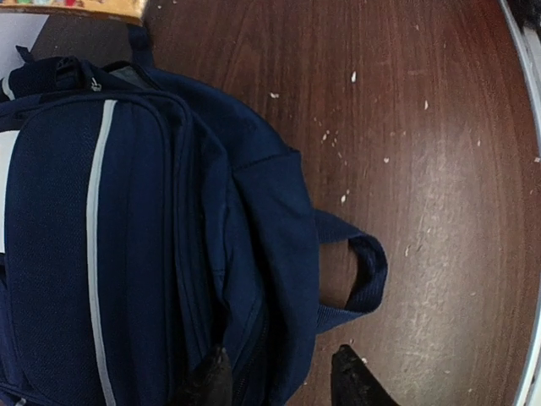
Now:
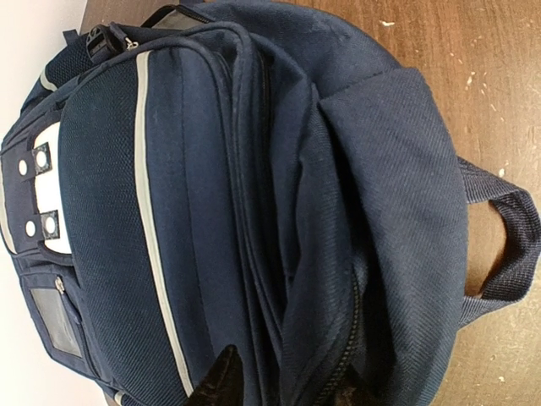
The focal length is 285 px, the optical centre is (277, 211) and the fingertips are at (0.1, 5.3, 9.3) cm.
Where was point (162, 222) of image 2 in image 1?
[104, 237]
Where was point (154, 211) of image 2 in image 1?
[98, 228]
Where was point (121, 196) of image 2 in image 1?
[68, 210]
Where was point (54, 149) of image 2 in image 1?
[7, 153]
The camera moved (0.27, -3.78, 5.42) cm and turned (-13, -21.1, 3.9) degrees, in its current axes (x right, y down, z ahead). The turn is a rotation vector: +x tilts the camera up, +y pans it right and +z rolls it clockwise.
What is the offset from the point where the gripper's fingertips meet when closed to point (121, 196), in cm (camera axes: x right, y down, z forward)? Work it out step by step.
Match in image 1: (68, 210)
Lens distortion: too large to triangulate
Depth ≈ 14.6 cm
Right of the camera ≈ -8.9 cm
Down from the camera ≈ -0.8 cm
From the fingertips = (right, down, depth) - fingertips = (-8.9, -0.8, 14.6) - (0.1, 5.3, 9.3) = (-9.0, -6.1, 5.3) cm
Between the fingers? no
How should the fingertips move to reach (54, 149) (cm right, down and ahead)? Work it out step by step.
Match in image 1: (7, 153)
Lens distortion: too large to triangulate
Depth ≈ 17.4 cm
Right of the camera ≈ -17.7 cm
Down from the camera ≈ -4.9 cm
From the fingertips = (right, down, depth) - fingertips = (-17.7, -4.9, 17.4) - (0.1, 5.3, 9.3) = (-17.8, -10.2, 8.1) cm
Between the fingers? no
